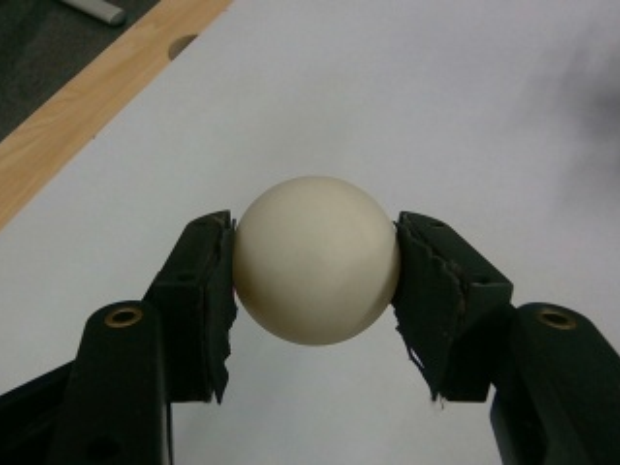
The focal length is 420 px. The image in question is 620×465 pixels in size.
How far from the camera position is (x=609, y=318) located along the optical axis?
28.8cm

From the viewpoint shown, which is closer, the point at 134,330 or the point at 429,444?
the point at 134,330

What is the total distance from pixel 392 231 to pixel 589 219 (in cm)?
28.9

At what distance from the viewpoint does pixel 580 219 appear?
1.062 feet

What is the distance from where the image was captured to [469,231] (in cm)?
31.7

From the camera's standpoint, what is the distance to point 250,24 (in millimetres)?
431

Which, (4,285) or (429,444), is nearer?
(429,444)

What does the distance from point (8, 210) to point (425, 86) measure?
38.5 centimetres

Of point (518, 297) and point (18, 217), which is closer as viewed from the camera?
point (518, 297)

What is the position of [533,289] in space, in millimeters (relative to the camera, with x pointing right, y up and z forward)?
(150, -39, 296)

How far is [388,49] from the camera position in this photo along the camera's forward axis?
0.412m

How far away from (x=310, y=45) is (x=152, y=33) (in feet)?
0.608

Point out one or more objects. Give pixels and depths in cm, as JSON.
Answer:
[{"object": "white desk", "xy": [467, 107], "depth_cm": 37.6}, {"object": "cream ball", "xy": [314, 262], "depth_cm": 9.0}]

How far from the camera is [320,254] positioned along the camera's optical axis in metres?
0.091

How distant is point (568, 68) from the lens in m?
0.399

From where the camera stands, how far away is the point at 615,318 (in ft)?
0.945

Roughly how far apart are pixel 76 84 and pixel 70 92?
0.011 meters

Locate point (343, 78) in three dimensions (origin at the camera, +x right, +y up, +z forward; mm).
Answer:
(30, 142, 393)
